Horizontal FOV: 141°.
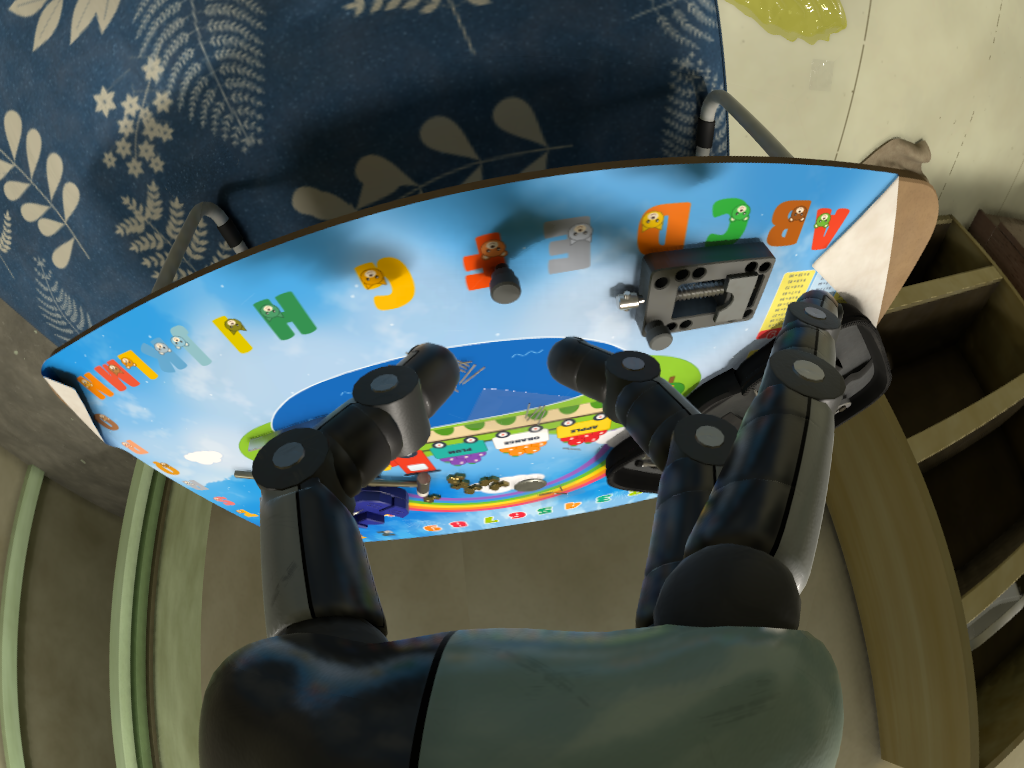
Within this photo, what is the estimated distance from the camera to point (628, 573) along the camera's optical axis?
0.625 m

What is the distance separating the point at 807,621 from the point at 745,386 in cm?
58.2

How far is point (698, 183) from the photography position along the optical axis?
134 mm

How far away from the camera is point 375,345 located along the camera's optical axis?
18.8 centimetres

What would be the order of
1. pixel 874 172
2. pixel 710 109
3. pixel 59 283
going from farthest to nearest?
1. pixel 59 283
2. pixel 710 109
3. pixel 874 172

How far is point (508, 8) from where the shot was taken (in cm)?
25.0

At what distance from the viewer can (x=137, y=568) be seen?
0.688 meters

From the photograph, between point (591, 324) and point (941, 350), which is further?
point (941, 350)

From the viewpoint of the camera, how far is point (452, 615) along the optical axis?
64.8cm

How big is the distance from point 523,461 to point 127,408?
0.971ft

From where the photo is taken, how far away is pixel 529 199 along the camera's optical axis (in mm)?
136

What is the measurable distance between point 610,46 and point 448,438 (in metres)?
0.366

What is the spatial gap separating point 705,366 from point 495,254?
0.156m

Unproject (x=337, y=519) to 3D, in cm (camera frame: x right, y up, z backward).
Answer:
(-3.6, -2.8, -7.7)

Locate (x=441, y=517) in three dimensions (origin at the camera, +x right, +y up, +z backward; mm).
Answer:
(-73, -138, -413)

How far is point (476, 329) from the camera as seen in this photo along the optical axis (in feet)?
0.619

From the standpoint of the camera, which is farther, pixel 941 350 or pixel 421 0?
pixel 941 350

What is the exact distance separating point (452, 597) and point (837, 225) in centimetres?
73.7

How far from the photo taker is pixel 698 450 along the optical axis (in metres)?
0.085

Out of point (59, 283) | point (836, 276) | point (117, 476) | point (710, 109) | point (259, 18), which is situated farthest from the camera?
point (117, 476)

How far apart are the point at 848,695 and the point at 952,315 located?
746mm

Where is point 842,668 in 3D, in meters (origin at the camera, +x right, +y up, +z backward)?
(0.549, -0.472, -0.420)

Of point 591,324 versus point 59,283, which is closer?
point 591,324
